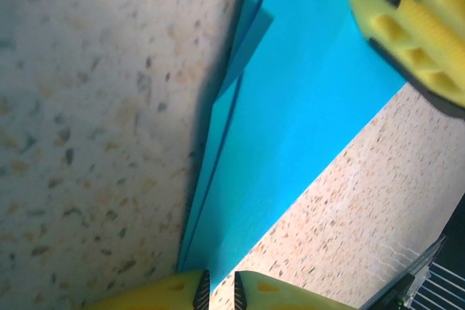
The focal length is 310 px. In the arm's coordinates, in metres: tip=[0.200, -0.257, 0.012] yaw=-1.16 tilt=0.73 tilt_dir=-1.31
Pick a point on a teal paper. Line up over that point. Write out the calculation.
Teal paper: at (313, 83)
Going straight down, the gripper lands at: (209, 275)
Error right in the image: about 0.040 m
Error up in the image: about 0.052 m
Image right, in the arm's axes = (cos(yaw), sin(yaw)) = (cos(-1.16), sin(-1.16)) = (0.399, -0.917)
Image up, in the arm's axes = (-sin(yaw), cos(yaw)) = (0.917, 0.399)
Move = error right * image right + error up * image up = 0.040 * (0.399, -0.917) + 0.052 * (0.917, 0.399) = (0.064, -0.016) m
Goal = tip + move = (0.200, -0.257) + (0.064, -0.016) = (0.264, -0.273) m
Length of the move = sqrt(0.064^2 + (-0.016)^2) = 0.066 m
Lined up to begin with (within 0.02 m)? 0.066 >= 0.02, so no
